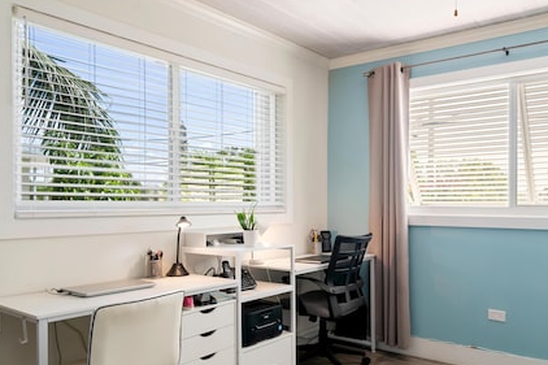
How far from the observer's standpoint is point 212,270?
3104 millimetres

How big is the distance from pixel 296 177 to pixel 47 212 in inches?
79.8

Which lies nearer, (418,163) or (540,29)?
(540,29)

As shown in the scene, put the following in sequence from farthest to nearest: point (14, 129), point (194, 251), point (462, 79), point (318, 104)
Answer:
1. point (318, 104)
2. point (462, 79)
3. point (194, 251)
4. point (14, 129)

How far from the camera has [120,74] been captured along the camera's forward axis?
9.63 feet

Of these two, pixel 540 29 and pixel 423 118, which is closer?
pixel 540 29

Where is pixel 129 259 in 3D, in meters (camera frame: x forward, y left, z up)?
(2.87, 0.84, -0.45)

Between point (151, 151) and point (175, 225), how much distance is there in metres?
0.48

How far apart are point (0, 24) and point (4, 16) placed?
0.04m

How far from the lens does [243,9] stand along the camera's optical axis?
3347mm

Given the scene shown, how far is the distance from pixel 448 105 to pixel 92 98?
2.58 m

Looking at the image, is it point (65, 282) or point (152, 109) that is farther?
point (152, 109)

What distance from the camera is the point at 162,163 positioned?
10.3 ft

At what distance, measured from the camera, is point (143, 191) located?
9.89 ft

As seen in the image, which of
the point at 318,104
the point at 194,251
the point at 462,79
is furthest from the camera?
the point at 318,104

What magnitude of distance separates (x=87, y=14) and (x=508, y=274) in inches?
125

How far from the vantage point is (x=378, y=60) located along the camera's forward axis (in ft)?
13.5

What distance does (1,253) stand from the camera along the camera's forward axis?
2.39m

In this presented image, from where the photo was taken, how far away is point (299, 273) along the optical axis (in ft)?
10.8

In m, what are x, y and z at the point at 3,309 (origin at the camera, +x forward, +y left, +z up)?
(2.18, 1.17, -0.55)

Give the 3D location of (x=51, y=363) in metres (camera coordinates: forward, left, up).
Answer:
(2.54, 1.13, -0.92)

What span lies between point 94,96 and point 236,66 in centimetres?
111

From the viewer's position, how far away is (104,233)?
2.76 meters
